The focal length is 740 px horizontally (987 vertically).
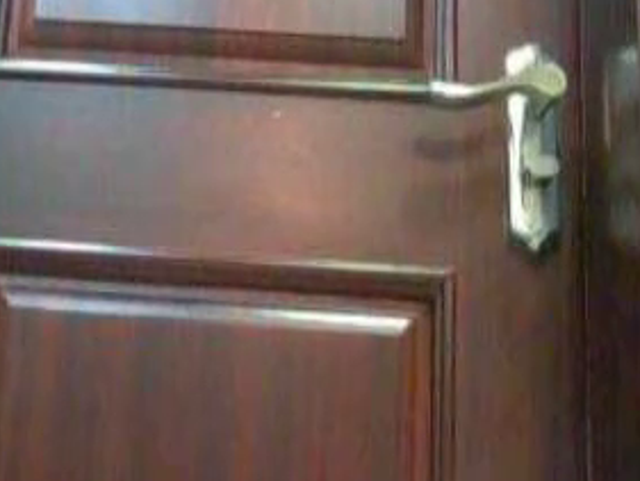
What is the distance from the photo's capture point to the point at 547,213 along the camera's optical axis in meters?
0.73

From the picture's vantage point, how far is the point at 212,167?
2.335 feet

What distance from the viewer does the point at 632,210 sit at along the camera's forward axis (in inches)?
26.14

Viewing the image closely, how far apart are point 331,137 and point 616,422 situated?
31.1 cm

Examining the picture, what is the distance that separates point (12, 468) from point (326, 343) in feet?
0.98

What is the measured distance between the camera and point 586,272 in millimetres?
716

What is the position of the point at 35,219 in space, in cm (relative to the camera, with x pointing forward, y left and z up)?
(67.9, 27.1, 1.6)

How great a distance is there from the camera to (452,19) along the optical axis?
776 mm

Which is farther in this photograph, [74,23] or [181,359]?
[74,23]

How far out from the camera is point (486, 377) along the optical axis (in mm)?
695

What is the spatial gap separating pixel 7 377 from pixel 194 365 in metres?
0.17

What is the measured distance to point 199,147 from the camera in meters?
0.71

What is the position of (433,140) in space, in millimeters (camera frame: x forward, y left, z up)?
(743, -104, 69)

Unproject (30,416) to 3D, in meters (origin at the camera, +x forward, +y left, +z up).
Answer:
(0.637, 0.264, -0.119)

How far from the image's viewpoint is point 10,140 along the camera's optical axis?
69.4cm

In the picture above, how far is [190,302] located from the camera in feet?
2.23

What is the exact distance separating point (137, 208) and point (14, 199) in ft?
0.39

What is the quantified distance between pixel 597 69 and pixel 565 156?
62 millimetres

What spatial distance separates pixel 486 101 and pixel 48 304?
1.423 feet
